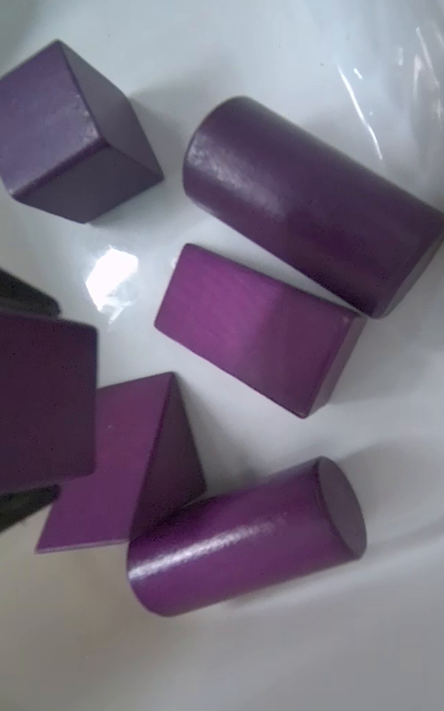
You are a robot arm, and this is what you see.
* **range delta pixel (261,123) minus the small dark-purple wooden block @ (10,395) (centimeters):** 3.7
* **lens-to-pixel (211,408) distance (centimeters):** 15.6
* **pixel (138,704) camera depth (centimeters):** 11.7
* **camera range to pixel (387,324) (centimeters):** 13.3
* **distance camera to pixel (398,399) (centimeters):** 13.2
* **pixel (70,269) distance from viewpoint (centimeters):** 17.4
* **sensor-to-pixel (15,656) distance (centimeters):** 13.1
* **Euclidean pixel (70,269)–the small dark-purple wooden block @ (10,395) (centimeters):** 10.1
